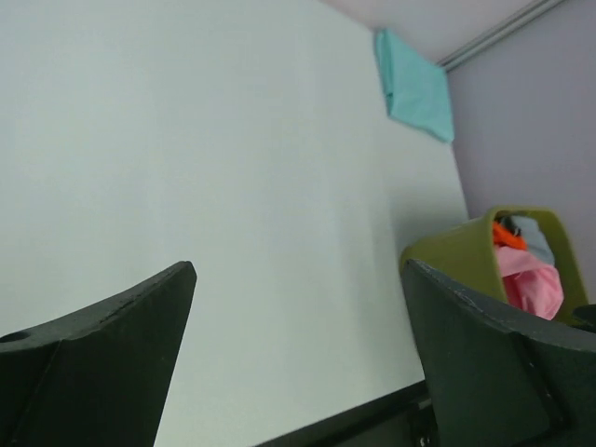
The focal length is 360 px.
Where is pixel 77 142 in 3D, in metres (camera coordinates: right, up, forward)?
(-0.211, 0.074, 0.347)

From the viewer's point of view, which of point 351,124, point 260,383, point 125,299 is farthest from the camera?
point 351,124

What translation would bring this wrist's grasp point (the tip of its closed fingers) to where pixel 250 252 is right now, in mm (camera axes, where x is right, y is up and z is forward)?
(-57, -22, 287)

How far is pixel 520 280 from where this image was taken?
1.907 feet

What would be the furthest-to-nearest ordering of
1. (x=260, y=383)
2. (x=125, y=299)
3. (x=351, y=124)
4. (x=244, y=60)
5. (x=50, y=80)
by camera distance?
(x=351, y=124) > (x=244, y=60) > (x=260, y=383) > (x=50, y=80) > (x=125, y=299)

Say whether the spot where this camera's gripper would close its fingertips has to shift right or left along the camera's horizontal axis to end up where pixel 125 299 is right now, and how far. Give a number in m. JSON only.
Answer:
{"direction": "left", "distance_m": 0.046}

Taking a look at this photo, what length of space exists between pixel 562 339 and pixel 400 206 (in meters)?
0.615

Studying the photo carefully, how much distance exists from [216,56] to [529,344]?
1.647 ft

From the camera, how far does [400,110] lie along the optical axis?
743mm

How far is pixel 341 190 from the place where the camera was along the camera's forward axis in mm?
572

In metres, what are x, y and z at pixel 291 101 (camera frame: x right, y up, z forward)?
(-0.011, 0.179, 0.553)

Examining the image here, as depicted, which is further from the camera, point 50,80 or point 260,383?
point 260,383

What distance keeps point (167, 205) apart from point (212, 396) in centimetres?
20.3

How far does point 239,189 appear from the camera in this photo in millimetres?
451

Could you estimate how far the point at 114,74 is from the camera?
0.386 metres

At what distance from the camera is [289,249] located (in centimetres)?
47.6

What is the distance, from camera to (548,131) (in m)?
0.765

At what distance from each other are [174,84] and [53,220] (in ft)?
0.681

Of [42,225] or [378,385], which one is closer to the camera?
[42,225]

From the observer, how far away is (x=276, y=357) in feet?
1.389

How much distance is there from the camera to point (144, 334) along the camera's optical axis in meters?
0.104

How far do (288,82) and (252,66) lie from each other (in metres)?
0.064

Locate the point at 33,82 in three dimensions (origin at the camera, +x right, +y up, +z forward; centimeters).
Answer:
(-24.5, 12.6, 33.6)

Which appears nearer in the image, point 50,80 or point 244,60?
point 50,80

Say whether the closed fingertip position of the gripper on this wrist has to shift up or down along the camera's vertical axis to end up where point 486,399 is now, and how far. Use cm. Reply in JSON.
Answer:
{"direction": "down", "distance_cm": 2.4}

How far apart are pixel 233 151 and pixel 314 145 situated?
14.7cm

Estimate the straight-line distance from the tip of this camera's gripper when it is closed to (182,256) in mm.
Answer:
264
